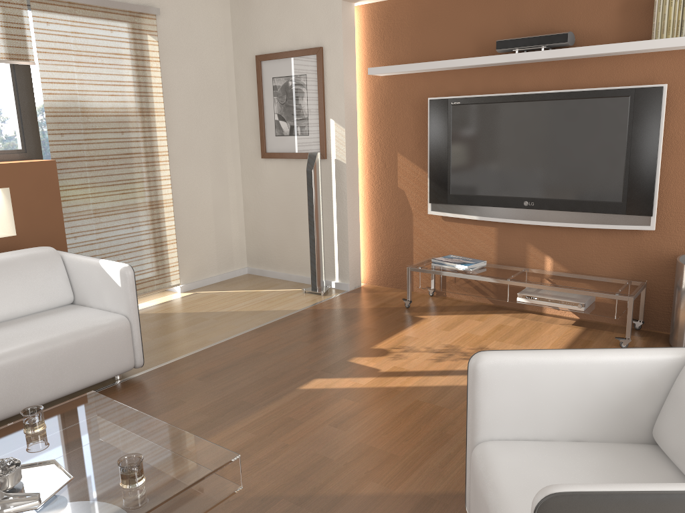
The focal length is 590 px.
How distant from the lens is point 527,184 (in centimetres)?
411

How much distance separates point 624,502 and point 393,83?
4.00 metres

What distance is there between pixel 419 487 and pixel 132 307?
1.87 meters

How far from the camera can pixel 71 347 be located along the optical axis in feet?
9.86

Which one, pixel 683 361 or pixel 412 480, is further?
pixel 412 480

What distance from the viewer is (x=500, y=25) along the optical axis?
4.10 m

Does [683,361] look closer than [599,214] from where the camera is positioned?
Yes

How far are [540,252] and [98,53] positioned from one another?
3493 mm

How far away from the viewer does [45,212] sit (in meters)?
4.03

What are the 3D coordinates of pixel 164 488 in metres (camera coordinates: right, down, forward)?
(-0.54, 0.71, 1.82)

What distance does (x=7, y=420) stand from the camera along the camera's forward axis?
2.92 m

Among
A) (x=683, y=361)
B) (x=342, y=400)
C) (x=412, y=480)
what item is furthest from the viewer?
(x=342, y=400)

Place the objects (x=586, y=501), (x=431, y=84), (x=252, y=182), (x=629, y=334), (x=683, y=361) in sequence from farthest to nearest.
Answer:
(x=252, y=182)
(x=431, y=84)
(x=629, y=334)
(x=683, y=361)
(x=586, y=501)

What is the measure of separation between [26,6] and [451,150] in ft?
9.98

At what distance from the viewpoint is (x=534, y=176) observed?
4070mm

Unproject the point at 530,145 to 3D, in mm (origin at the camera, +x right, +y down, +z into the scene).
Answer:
(1283, -759, 4043)

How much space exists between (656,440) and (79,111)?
4.05m

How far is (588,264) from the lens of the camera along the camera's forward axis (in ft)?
13.3

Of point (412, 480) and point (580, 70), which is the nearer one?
point (412, 480)

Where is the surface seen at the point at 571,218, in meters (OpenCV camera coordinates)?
(1.54, -0.25, 3.99)

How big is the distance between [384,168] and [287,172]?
2.90 feet

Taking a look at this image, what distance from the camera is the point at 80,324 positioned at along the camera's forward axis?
10.3 ft

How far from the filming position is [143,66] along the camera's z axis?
15.1 feet
